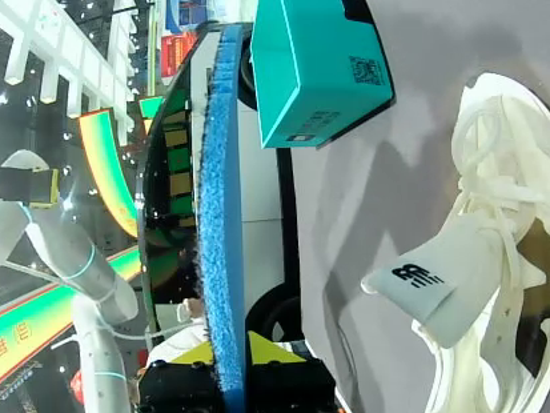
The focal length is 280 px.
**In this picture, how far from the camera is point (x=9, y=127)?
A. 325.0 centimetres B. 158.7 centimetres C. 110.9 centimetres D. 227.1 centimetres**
A. 325.0 centimetres

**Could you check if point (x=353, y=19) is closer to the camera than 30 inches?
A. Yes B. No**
A. Yes

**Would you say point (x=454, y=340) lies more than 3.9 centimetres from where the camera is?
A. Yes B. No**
A. Yes

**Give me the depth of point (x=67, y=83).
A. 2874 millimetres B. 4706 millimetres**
B. 4706 millimetres

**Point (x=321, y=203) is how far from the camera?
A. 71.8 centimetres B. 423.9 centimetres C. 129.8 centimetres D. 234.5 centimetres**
A. 71.8 centimetres

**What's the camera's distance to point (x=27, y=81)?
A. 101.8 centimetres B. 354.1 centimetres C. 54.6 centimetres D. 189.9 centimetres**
B. 354.1 centimetres

